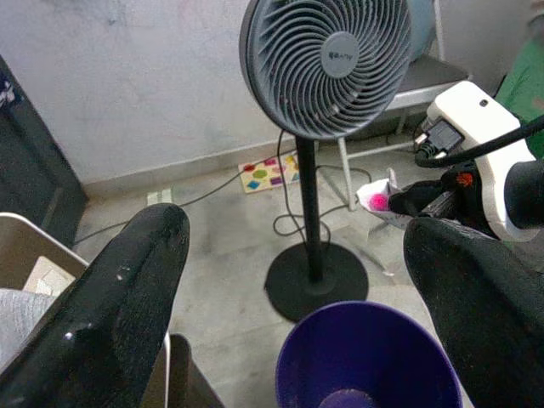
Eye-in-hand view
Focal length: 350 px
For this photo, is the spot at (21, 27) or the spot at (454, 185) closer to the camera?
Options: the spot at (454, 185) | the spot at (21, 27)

the spot at (454, 185)

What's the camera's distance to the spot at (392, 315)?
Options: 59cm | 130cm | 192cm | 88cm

59cm

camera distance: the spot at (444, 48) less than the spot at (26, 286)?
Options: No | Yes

No

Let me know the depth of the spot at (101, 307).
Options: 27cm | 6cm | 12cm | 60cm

6cm

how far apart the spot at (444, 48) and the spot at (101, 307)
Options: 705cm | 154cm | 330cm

154cm

